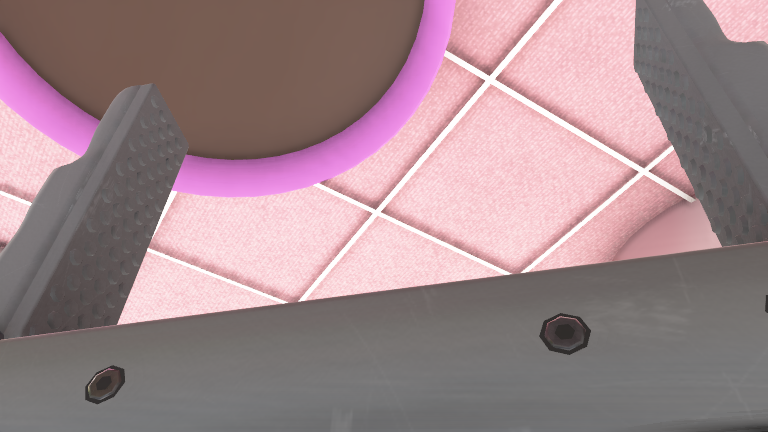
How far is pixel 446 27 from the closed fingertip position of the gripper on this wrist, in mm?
214

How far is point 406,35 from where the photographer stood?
0.381m

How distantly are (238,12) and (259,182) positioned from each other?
11.7 centimetres

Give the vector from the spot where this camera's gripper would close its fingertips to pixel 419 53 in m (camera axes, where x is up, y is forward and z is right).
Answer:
(0.062, 0.224, 0.020)

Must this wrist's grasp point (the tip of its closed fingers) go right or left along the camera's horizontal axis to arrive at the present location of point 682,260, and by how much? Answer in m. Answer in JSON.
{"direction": "right", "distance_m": 0.030}

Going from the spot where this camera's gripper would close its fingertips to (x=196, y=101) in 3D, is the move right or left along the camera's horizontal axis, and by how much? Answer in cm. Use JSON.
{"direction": "left", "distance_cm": 12.4}

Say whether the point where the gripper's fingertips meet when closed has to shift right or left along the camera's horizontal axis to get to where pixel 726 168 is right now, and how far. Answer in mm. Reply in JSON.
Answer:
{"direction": "right", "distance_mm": 51}

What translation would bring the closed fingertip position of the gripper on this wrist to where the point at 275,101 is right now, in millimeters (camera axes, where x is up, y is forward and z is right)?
(41, 265, -72)

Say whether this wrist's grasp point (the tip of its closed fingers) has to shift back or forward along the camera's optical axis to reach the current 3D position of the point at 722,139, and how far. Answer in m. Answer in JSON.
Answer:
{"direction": "back", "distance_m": 0.053}

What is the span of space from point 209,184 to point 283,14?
0.435 ft

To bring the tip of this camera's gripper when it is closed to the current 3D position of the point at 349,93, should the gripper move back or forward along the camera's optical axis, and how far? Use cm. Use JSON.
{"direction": "forward", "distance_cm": 25.9}

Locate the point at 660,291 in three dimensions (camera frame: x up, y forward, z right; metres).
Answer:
(-0.008, 0.064, 0.028)

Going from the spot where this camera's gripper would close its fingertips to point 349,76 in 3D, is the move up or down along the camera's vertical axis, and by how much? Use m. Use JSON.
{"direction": "up", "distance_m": 0.054}

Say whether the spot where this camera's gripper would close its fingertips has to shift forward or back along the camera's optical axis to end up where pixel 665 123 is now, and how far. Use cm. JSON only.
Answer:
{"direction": "back", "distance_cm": 2.3}

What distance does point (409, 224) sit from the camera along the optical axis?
547 millimetres

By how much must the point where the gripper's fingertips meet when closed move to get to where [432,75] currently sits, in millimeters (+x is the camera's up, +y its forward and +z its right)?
(48, 220, 27)

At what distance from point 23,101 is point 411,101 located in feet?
0.792

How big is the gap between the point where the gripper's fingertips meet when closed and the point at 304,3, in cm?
24.0

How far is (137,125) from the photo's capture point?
5.65 inches

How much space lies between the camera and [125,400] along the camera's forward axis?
6.9 cm
